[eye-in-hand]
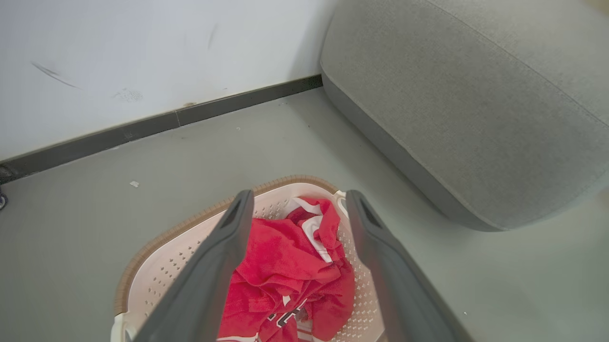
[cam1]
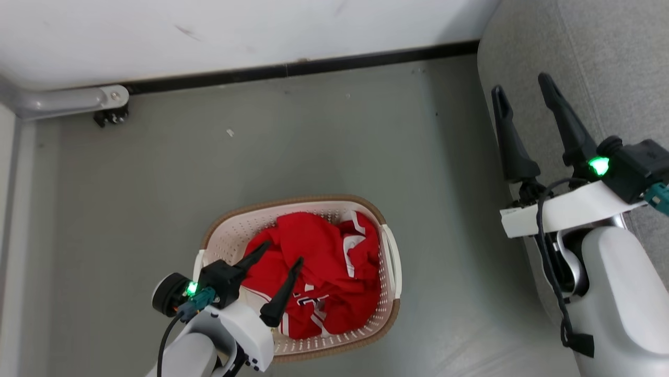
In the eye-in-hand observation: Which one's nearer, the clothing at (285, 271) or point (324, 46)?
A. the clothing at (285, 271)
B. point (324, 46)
A
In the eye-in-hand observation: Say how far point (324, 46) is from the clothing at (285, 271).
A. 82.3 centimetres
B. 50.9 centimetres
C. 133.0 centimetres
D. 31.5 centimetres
B
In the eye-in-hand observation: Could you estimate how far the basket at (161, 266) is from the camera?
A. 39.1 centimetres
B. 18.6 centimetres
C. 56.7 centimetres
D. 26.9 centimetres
D
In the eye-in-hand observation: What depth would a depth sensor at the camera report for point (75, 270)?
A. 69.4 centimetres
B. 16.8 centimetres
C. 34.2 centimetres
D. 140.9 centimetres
C
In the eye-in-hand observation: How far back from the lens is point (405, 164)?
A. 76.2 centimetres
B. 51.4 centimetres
B
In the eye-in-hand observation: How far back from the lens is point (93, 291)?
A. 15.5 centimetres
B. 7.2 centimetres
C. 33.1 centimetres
C
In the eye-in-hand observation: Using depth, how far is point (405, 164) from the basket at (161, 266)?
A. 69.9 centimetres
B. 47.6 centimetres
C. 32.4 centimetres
B
